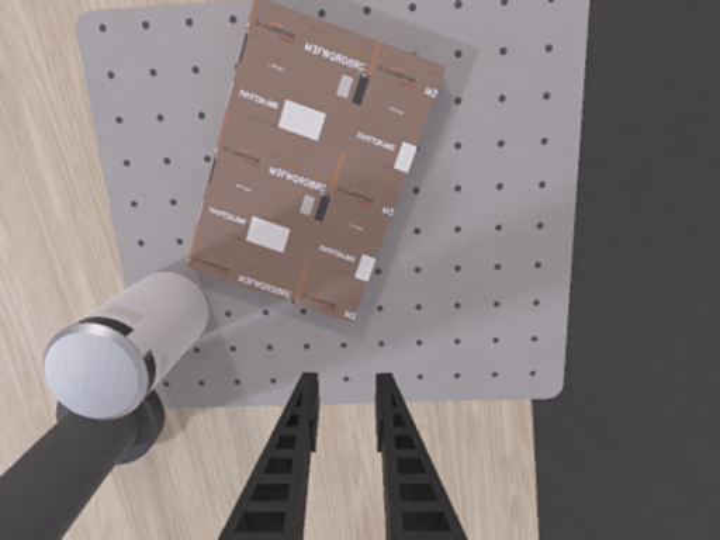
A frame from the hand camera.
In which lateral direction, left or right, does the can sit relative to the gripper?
left
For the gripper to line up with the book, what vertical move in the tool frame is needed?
11 millimetres up
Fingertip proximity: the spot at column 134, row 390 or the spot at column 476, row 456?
the spot at column 134, row 390
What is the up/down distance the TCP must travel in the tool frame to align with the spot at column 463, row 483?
279 millimetres down
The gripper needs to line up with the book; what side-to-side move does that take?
31 millimetres to the left
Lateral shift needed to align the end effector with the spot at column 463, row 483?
102 millimetres to the right
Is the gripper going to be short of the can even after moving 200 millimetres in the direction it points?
no
